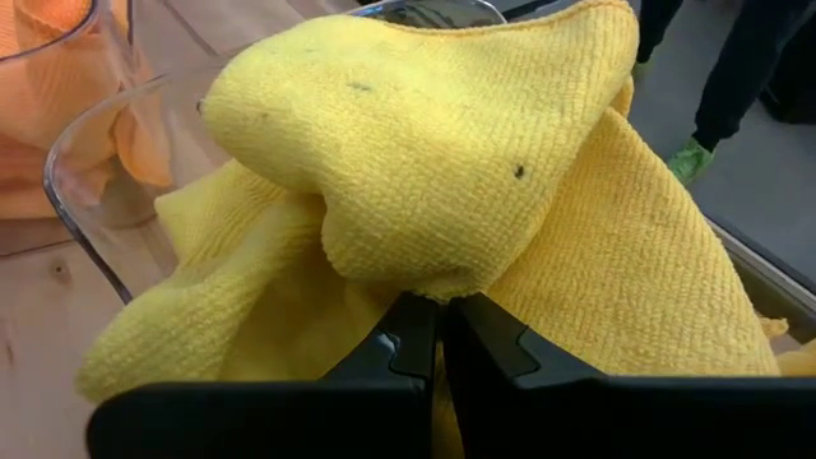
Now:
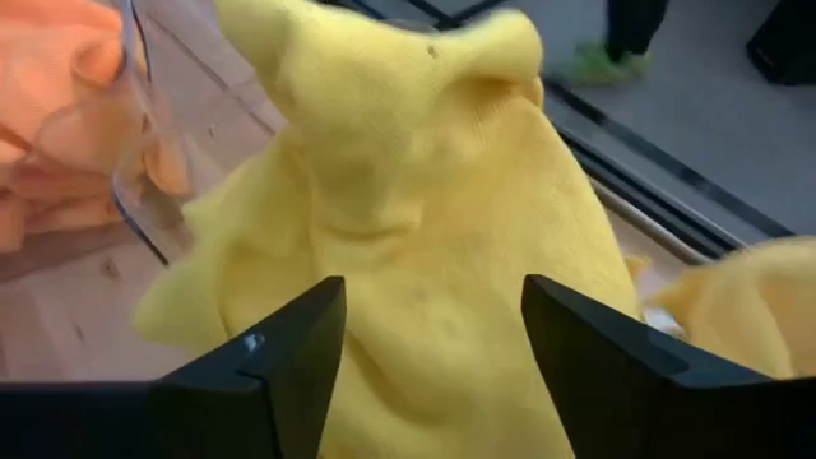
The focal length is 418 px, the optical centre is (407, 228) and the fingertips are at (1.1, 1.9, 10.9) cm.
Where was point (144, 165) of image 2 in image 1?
[115, 146]
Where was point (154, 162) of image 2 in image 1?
[128, 144]
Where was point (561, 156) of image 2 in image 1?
[652, 169]
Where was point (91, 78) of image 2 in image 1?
[42, 20]
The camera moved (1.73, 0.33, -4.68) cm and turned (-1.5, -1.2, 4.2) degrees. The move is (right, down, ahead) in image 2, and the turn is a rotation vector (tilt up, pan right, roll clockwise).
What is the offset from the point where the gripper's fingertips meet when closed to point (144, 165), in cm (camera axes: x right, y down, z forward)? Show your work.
In image 1: (115, 146)
Lens distortion: small
Without the rotation = (115, 146) rotated by (1.5, 1.2, -4.2) degrees = (121, 157)
Parallax in x = 121 - 144 = -23 px
Pixels from centre = 121 - 407 = -286 px
Depth = (focal length * move right - pixels from centre * move ahead) / parallax = (418 * 1.73 - (-286) * (-4.68)) / (-23) = (723.14 - 1338.48) / (-23) = -615.34 / (-23) = 26.8 cm
Right of the camera ~ -17.0 cm
Down from the camera ~ -4.1 cm
From the fingertips = (right, down, depth) - fingertips = (-17.0, -4.1, 26.8) - (1.1, 1.9, 10.9) = (-18.1, -6.0, 15.9) cm
Between the fingers? no
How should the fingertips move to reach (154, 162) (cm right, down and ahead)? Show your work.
In image 1: (128, 144)
Lens distortion: small
Without the rotation = (128, 144) rotated by (1.5, 1.2, -4.2) degrees = (133, 154)
Parallax in x = 133 - 154 = -21 px
Pixels from centre = 133 - 407 = -274 px
Depth = (focal length * move right - pixels from centre * move ahead) / parallax = (418 * 1.73 - (-274) * (-4.68)) / (-21) = (723.14 - 1282.32) / (-21) = -559.18 / (-21) = 26.6 cm
Right of the camera ~ -16.3 cm
Down from the camera ~ -4.2 cm
From the fingertips = (right, down, depth) - fingertips = (-16.3, -4.2, 26.6) - (1.1, 1.9, 10.9) = (-17.4, -6.1, 15.7) cm
Between the fingers? no
